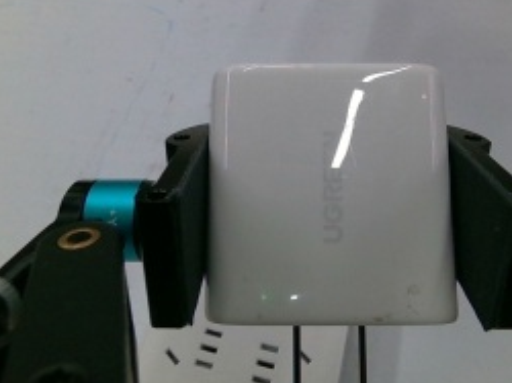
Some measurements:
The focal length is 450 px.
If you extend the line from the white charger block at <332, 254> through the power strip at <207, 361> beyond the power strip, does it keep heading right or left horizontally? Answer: Left
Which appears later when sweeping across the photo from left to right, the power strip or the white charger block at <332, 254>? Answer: The white charger block
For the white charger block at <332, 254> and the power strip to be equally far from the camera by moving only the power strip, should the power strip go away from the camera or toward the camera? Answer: Toward the camera
